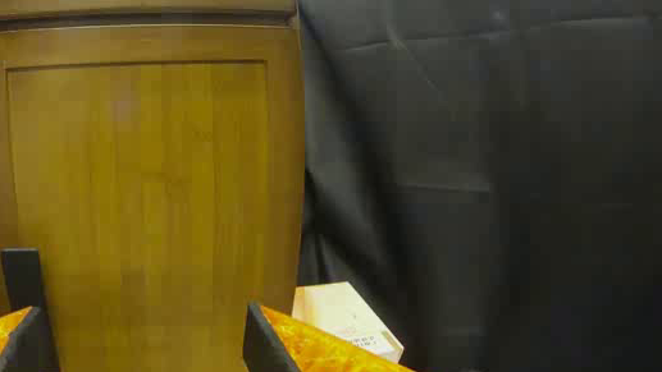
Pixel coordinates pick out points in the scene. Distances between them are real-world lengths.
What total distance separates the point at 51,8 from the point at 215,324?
13.23 inches

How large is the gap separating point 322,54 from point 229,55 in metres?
1.015

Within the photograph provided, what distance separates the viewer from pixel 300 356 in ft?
0.398

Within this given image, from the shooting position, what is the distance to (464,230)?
929 mm

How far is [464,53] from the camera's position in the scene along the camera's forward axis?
87.2 centimetres

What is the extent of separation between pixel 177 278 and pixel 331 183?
962 mm

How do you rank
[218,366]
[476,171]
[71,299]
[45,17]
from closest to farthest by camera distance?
[45,17] → [71,299] → [218,366] → [476,171]

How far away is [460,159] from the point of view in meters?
0.926

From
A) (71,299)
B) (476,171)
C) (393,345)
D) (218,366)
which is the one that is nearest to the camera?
(71,299)

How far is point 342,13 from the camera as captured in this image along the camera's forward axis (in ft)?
3.755

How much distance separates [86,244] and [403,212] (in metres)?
0.880

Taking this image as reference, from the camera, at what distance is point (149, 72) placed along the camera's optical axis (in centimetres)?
26.6

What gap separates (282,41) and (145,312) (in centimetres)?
28.3

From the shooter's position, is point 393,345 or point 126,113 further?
point 393,345

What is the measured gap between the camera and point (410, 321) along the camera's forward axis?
1.051m

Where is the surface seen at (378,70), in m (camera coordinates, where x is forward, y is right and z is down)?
(1.083, 0.145, -0.336)

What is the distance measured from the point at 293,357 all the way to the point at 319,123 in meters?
1.209

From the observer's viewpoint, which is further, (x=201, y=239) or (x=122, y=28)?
(x=201, y=239)

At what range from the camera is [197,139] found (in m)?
0.298

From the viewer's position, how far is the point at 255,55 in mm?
306

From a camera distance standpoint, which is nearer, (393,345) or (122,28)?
(122,28)

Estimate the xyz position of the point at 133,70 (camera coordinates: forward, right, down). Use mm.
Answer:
(259, -137, -95)

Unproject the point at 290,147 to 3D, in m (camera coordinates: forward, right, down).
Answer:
(0.342, -0.034, -0.036)
